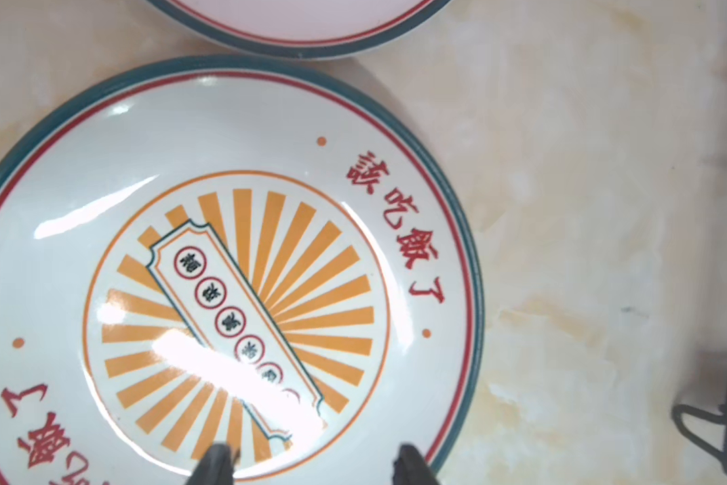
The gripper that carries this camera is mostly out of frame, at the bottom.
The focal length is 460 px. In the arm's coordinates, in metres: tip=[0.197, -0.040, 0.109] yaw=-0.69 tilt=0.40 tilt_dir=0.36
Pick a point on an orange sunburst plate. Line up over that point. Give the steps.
Orange sunburst plate: pixel (211, 326)
Spot straight below the gripper: (261, 309)
Gap right in the picture ≈ -0.021 m
Gap up in the picture ≈ -0.007 m
Picture right, in the arm's axes = (cos(yaw), sin(yaw)) = (cos(-0.69), sin(-0.69)) = (0.771, -0.637)
Picture up, in the arm's axes = (-sin(yaw), cos(yaw)) = (0.637, 0.771)
Move = gap right · picture right + gap up · picture up = -0.021 · (0.771, -0.637) + (-0.007) · (0.637, 0.771) = (-0.021, 0.008) m
Target = tip + move = (0.197, -0.040) + (-0.021, 0.008) = (0.176, -0.032) m
Length of the move = √((-0.021)² + 0.008²) = 0.022 m
Lined up before moving (within 0.02 m)? 0.022 ≥ 0.02, so no
